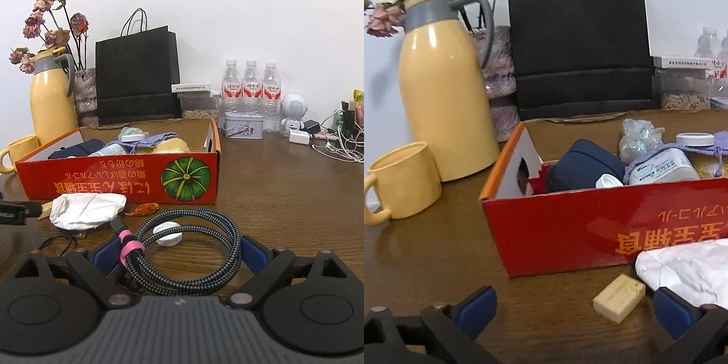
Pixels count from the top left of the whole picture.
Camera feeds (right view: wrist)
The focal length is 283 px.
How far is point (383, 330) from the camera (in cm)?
7.2
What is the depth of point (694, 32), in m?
0.490
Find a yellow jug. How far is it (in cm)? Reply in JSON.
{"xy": [443, 101], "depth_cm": 34.3}
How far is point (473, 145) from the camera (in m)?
0.397
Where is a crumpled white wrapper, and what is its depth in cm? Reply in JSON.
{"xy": [713, 273], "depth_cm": 17.0}
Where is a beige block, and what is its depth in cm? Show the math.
Pixel: (619, 299)
Edge pixels: (603, 316), (636, 279)
Apparent size = sqrt((636 - 603)^2 + (316 - 279)^2) = 50 px
True size: about 3.4 cm
Distance from the camera = focal length * true size / apparent size = 283 * 3.4 / 50 = 19.2 cm
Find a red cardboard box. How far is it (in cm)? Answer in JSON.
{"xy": [652, 223], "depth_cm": 19.2}
